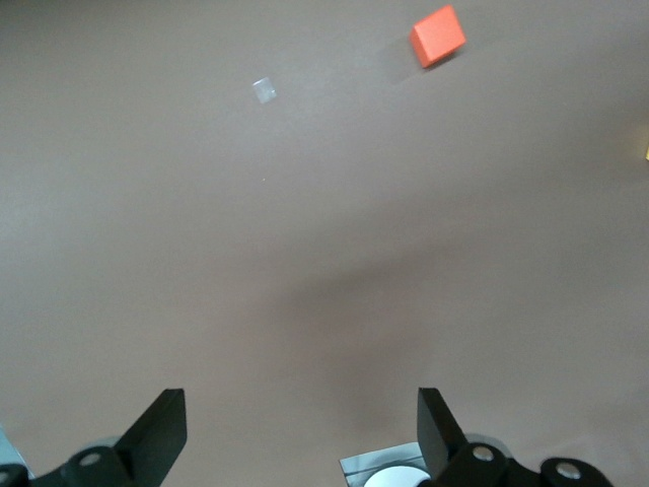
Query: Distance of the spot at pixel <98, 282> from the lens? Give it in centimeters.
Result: 64 centimeters
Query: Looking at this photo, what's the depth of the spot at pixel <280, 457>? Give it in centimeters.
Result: 72 centimeters
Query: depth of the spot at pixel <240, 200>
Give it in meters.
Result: 0.60 meters
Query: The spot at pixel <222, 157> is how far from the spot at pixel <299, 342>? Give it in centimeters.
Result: 32 centimeters
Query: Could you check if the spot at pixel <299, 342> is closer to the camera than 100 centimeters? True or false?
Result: true
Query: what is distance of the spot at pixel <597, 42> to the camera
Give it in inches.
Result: 20 inches
